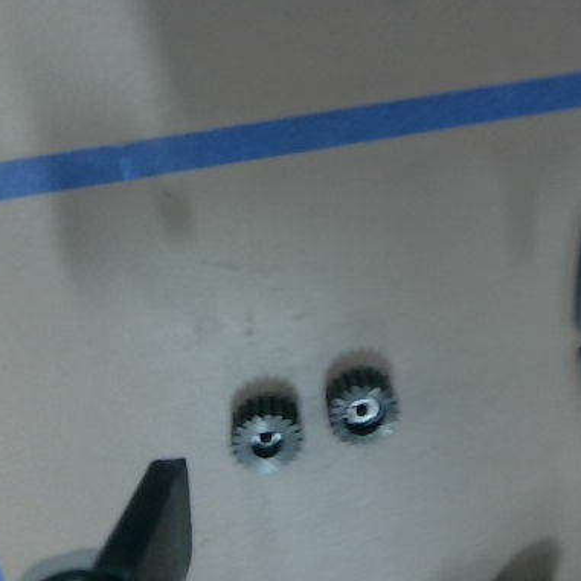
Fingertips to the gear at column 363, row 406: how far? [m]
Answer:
Around 0.058 m, I'd say.
